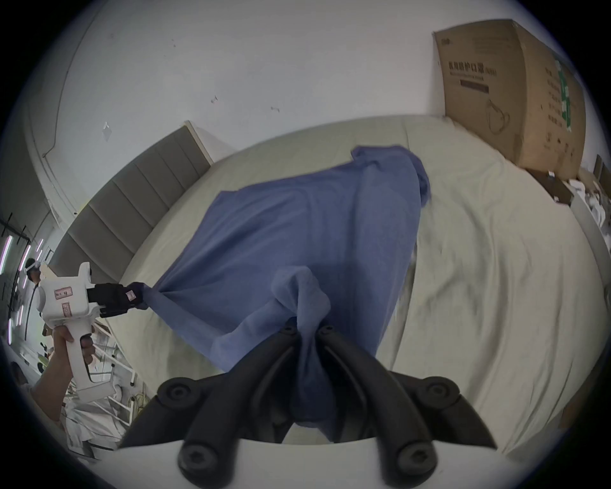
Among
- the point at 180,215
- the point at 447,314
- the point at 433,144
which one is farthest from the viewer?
the point at 180,215

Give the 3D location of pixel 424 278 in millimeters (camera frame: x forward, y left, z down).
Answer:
(192, -148, 41)

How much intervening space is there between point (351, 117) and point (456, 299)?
975 mm

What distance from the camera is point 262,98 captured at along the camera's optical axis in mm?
763

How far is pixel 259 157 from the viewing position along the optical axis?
72.6cm

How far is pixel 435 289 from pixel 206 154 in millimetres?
1392

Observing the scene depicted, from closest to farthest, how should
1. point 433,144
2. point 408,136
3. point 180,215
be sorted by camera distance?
point 433,144, point 408,136, point 180,215

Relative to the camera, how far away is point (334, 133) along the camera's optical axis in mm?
649

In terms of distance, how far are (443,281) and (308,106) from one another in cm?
99.8

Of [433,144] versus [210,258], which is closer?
[210,258]

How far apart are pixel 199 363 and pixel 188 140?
124.2 centimetres

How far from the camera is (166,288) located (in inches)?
10.63

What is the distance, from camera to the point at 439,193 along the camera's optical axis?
0.888 ft

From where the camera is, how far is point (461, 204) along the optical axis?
0.237 metres

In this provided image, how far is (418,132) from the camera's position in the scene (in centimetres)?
47.9

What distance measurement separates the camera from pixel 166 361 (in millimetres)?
221

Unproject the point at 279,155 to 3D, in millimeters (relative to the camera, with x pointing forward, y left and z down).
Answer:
(640, 99, -343)

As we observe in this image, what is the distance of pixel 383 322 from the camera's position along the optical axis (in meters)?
0.150

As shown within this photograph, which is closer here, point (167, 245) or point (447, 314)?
point (447, 314)

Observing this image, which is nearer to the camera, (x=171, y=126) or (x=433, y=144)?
(x=433, y=144)

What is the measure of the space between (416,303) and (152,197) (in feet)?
3.594

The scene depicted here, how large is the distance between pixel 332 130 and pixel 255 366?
2.840ft

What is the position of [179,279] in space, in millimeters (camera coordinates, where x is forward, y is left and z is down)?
(274, 228, 62)
